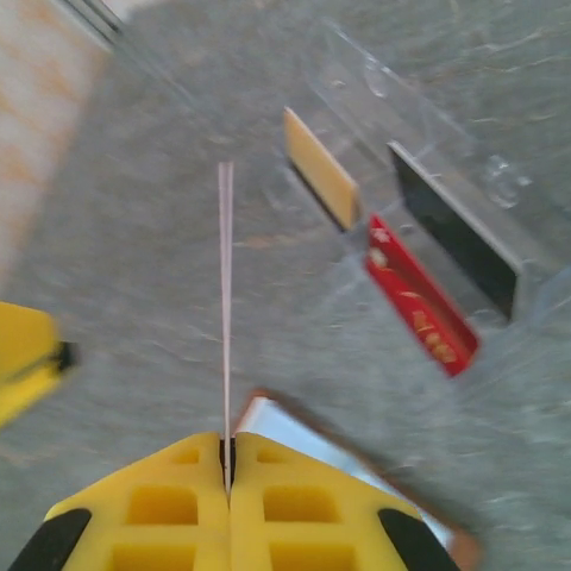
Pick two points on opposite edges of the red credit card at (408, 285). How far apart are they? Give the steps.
True span ≈ 8.2 cm
Edges: (369, 233), (468, 364)
Span in pixels = √((468 - 369)² + (364 - 233)²) = 164 px
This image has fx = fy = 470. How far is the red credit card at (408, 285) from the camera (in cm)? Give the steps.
Depth = focal length × true span / span in pixels = 470 × 8.2 / 164 = 23.5 cm
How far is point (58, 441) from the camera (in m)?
0.433
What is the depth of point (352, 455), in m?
0.273
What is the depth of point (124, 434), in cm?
38.7
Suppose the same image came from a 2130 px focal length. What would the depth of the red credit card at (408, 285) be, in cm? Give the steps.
Depth = focal length × true span / span in pixels = 2130 × 8.2 / 164 = 106.5 cm
